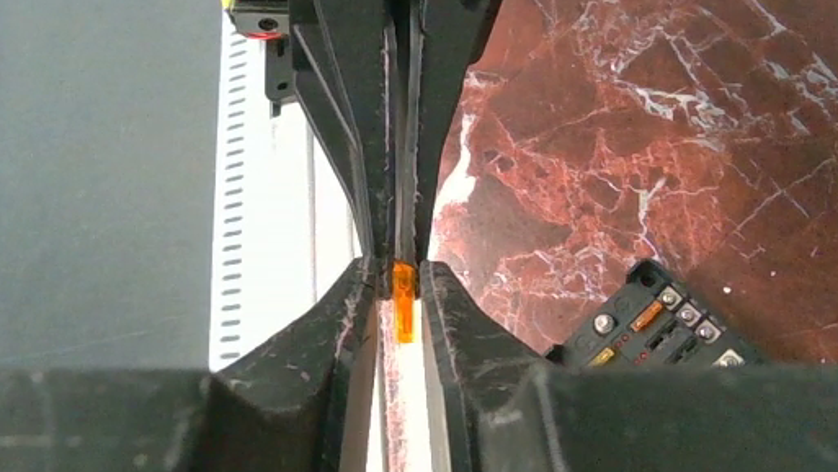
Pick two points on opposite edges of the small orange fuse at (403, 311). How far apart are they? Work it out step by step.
Physical size ≈ 2.1 cm
Edge pixels: (403, 263), (403, 342)
Size in pixels = 342 − 263 = 79 px
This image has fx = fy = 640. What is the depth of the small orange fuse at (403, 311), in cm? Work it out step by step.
Distance from the camera = focal length × physical size ÷ size in pixels = 640 × 2.1 ÷ 79 = 17.0 cm
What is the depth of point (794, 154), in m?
0.354
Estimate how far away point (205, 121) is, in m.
0.524
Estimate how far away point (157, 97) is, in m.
0.553
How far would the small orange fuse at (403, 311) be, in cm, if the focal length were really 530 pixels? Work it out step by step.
Distance from the camera = focal length × physical size ÷ size in pixels = 530 × 2.1 ÷ 79 = 14.1 cm
